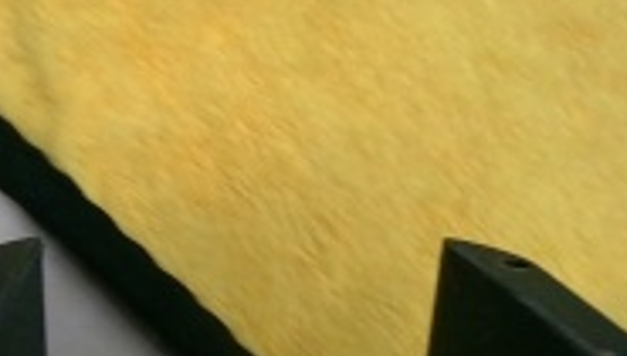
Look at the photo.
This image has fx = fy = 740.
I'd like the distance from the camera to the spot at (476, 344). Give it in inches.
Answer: 3.7 inches.
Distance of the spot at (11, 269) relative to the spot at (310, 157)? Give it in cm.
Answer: 8.3 centimeters.
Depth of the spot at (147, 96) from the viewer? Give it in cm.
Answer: 15.2 centimeters.
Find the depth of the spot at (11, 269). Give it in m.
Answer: 0.079 meters.
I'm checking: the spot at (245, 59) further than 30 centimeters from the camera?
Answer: Nope.
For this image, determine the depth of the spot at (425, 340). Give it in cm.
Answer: 13.7 centimeters.
